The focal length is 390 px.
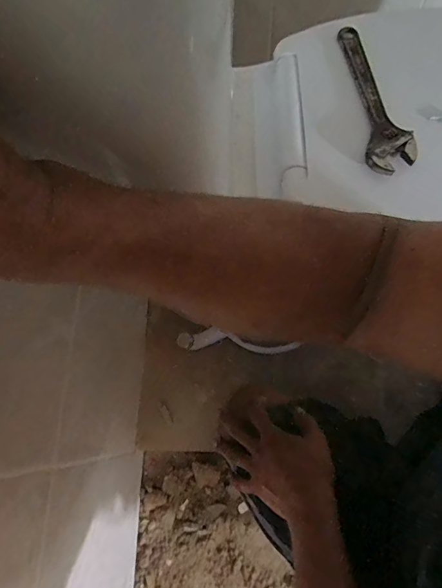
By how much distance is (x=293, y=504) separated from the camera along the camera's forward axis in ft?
1.543

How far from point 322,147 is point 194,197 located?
0.708 feet

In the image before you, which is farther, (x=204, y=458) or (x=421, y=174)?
(x=204, y=458)

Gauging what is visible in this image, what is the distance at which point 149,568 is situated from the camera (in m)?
0.713

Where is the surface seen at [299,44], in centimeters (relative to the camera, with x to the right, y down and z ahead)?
(9.0, -28.5, 44.9)

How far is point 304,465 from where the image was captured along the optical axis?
497 mm

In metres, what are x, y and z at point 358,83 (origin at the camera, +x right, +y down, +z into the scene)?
(0.148, -0.227, 0.425)

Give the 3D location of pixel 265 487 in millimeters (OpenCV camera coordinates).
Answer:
(58, 253, 514)

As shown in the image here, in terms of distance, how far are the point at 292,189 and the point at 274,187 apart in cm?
1.9

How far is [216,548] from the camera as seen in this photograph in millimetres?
727

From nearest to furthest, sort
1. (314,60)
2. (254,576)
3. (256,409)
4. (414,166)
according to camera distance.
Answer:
(414,166) < (314,60) < (256,409) < (254,576)

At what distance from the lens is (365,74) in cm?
42.7

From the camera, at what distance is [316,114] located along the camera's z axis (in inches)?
16.19

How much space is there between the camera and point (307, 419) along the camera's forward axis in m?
0.551

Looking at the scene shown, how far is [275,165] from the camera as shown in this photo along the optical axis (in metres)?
0.416

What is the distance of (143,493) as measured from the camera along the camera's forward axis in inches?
29.47

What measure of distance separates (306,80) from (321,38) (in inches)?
2.64

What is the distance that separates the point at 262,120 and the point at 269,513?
0.495 metres

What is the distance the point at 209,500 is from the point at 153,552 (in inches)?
5.23

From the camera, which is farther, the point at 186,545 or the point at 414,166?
the point at 186,545

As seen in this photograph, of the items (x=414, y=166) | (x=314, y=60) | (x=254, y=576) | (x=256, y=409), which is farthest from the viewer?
(x=254, y=576)

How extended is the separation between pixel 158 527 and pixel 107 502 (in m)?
0.230

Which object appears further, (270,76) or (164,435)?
(164,435)
